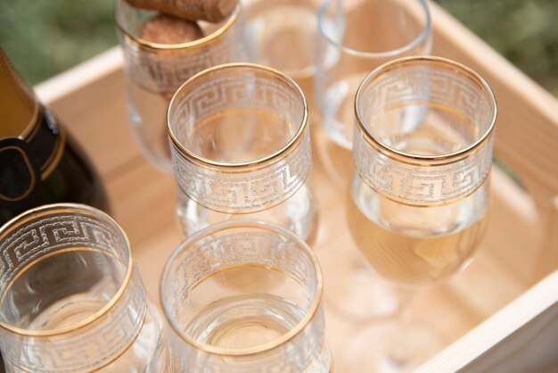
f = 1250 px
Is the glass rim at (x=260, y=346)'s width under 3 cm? no
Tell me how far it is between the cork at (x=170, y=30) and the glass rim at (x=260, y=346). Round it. I'd say 19 cm.
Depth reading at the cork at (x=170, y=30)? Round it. Around 60 cm.
